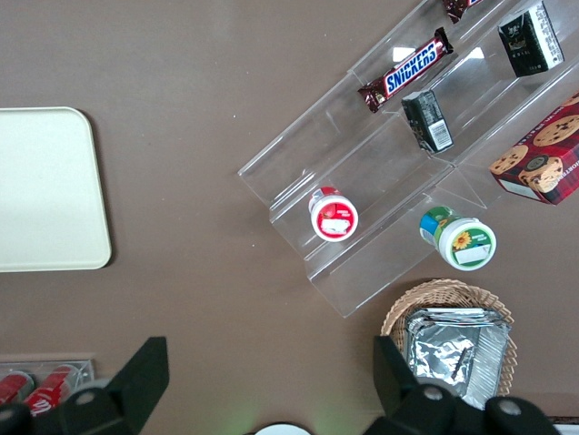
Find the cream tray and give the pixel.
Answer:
[44, 190]

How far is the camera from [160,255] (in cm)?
59.7

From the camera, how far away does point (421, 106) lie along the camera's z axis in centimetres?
40.7

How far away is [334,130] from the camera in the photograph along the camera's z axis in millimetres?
545

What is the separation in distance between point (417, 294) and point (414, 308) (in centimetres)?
2.7

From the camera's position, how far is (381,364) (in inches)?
4.96

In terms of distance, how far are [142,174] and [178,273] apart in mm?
171

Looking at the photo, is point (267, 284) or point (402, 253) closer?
point (402, 253)

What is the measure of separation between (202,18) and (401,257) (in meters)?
0.436

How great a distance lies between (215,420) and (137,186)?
0.456 meters

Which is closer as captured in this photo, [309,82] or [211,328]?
[309,82]

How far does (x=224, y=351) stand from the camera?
0.645 meters

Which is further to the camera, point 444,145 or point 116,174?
point 116,174

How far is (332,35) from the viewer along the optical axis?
51.0 centimetres

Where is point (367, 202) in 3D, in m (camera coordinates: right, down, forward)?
(0.126, -0.024, 0.578)

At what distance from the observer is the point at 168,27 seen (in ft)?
1.647

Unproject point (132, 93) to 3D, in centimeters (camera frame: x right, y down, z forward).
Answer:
(-22.7, -18.0, 52.7)

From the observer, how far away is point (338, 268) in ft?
1.838
